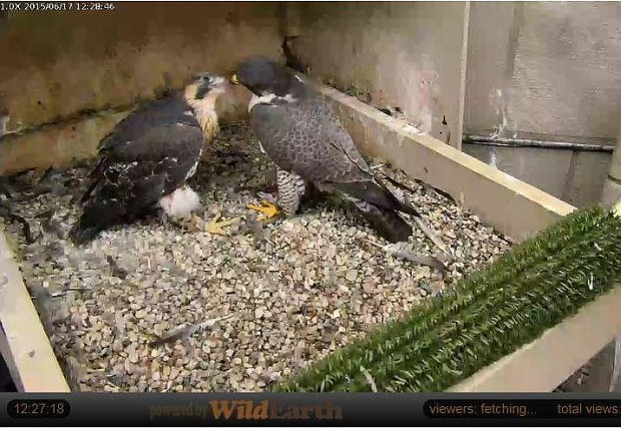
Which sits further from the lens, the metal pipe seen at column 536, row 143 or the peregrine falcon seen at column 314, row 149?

The farther one is the metal pipe.

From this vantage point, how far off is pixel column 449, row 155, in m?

Roughly 1.86 metres.

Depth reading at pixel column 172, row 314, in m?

I'd estimate 1.62 metres.

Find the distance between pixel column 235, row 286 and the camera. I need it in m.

About 1.68 metres.

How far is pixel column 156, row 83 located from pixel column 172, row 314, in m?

Just about 0.67 metres.

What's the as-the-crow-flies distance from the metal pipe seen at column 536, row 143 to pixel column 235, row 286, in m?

0.75 metres or so.

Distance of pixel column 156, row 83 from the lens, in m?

Depth: 2.11 metres.

